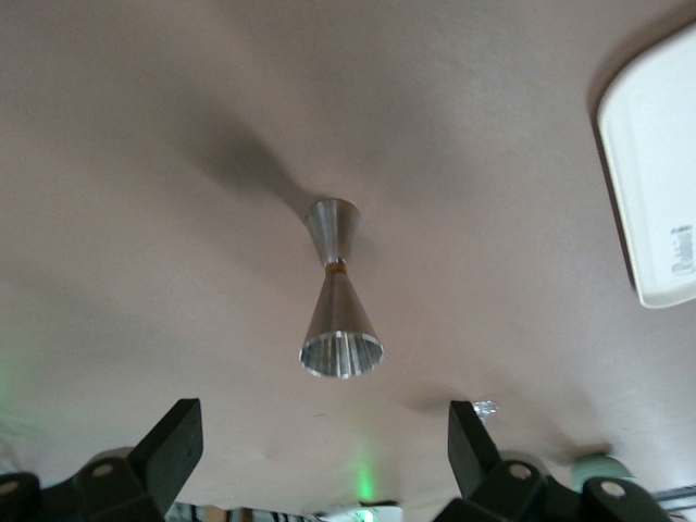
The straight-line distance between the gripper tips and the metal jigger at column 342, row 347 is 82 mm.
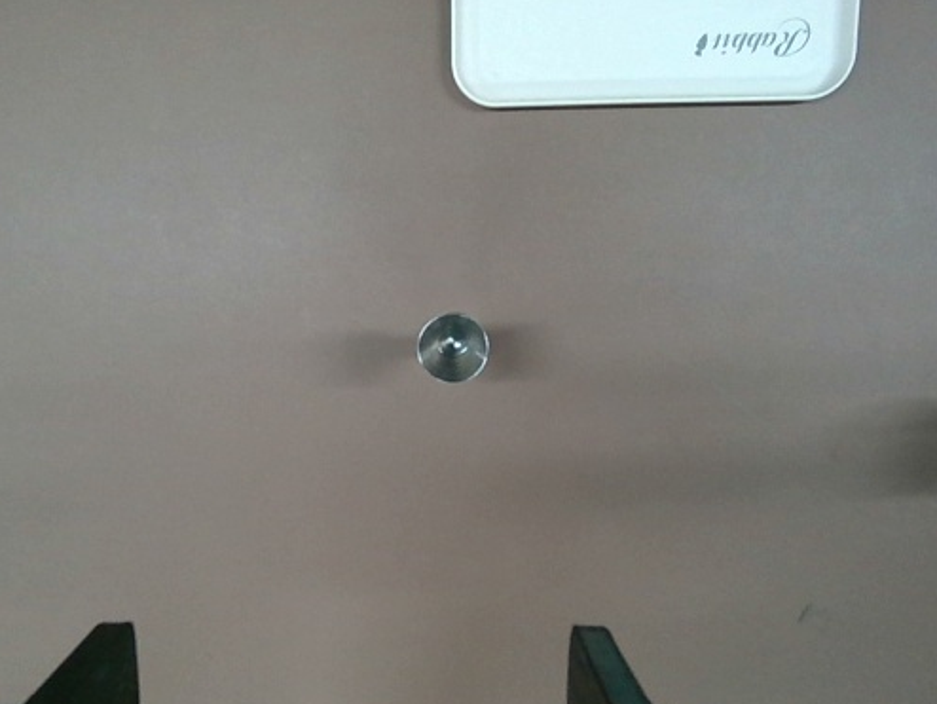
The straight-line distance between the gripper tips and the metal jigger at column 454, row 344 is 447 mm.
